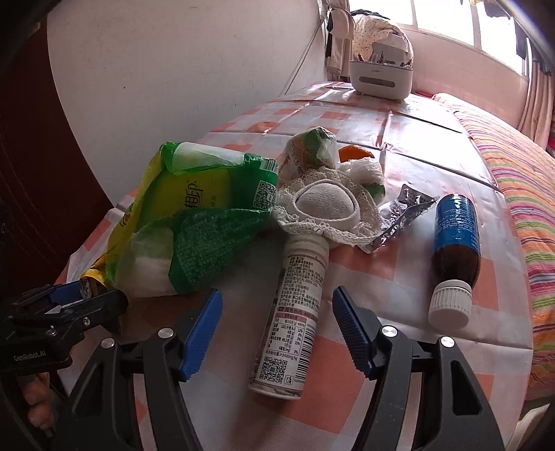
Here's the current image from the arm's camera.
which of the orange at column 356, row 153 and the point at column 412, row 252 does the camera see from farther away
the orange at column 356, row 153
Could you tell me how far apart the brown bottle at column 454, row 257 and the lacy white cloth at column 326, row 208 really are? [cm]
approx. 9.8 cm
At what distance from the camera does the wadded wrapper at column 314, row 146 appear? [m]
approx. 0.179 m
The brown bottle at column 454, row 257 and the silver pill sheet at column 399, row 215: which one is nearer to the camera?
the brown bottle
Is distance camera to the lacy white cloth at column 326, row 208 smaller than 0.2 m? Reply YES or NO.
YES
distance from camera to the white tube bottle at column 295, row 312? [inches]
approx. 4.2 in
